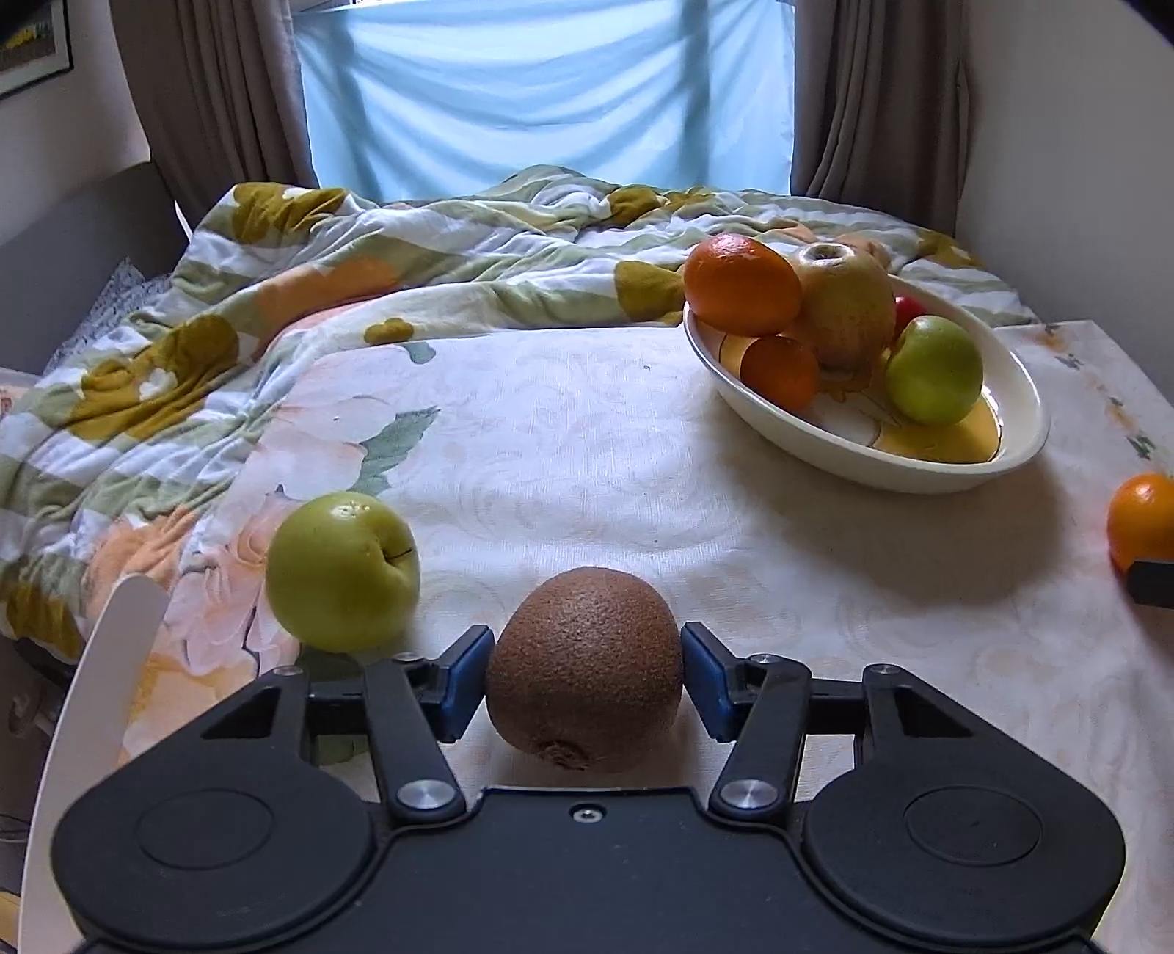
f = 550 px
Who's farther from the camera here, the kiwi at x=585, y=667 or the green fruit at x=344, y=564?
The green fruit, it's more distant.

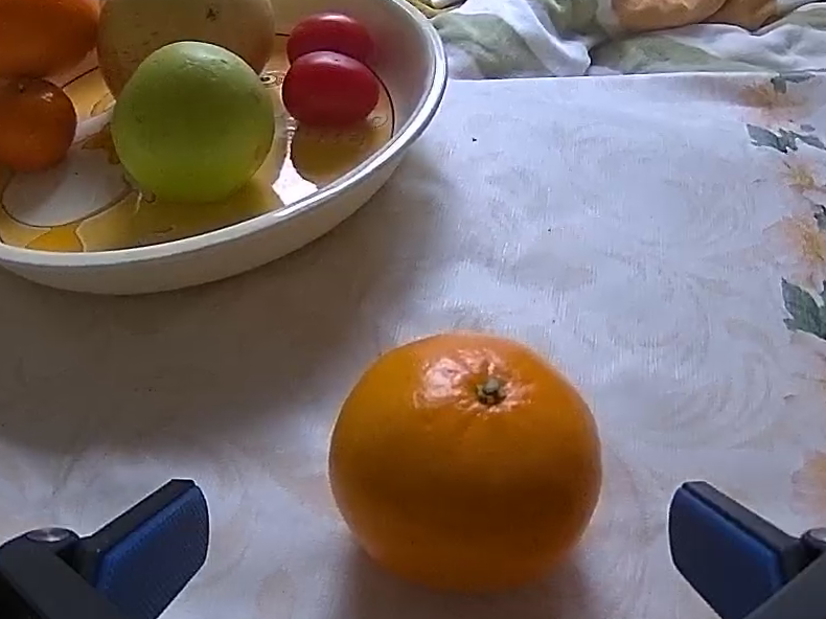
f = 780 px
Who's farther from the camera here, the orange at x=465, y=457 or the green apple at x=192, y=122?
The green apple, it's more distant.

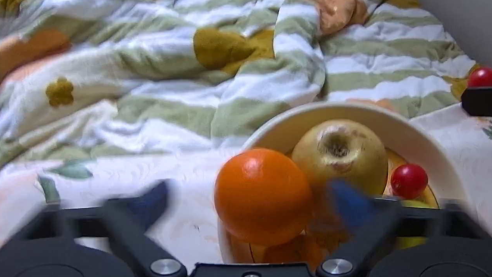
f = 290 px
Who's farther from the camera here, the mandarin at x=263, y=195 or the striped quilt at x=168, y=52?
The striped quilt, it's more distant.

